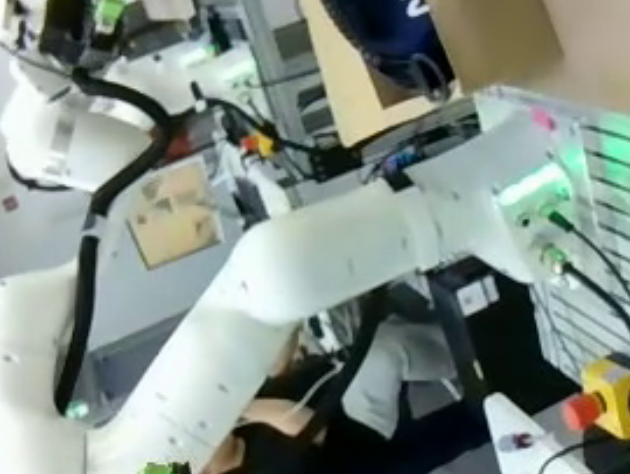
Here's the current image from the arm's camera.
Prompt: The spot at (379, 412) and the spot at (274, 64): distance? Answer in m.
Response: 1.25

Prompt: Which is farther from the spot the photo was taken from, the spot at (481, 444) or the spot at (507, 311)?
Response: spot at (481, 444)

Prompt: Along the viewing direction, how far away is the spot at (516, 456)? Answer in m.
Response: 1.13

Prompt: Determine whether the spot at (512, 423) is located at a distance greater than 0.6 metres from the camera. Write 1 for yes and 0 for no.
Response: 1

Prompt: How far back from the lens is the spot at (379, 412)? Answer in m.
Response: 2.88

